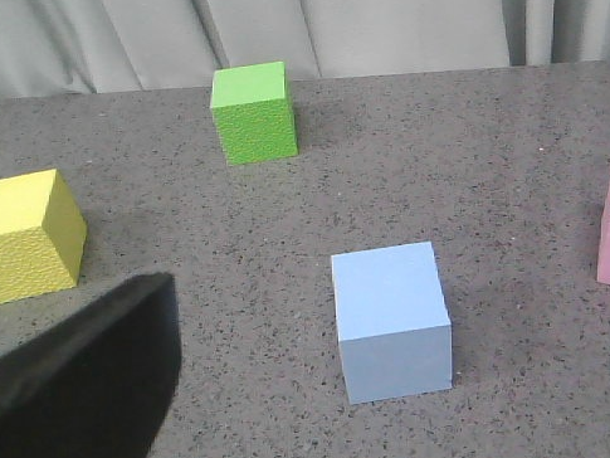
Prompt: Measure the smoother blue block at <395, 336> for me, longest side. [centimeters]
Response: 8.4 centimeters.

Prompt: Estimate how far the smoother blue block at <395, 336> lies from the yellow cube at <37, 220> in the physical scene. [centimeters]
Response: 25.0 centimeters.

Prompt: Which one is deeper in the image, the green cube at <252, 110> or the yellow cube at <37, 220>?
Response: The green cube.

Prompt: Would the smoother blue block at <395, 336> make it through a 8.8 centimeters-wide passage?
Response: Yes.

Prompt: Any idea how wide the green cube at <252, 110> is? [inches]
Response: 2.5 inches.

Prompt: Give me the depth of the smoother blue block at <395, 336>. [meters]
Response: 0.317 meters.

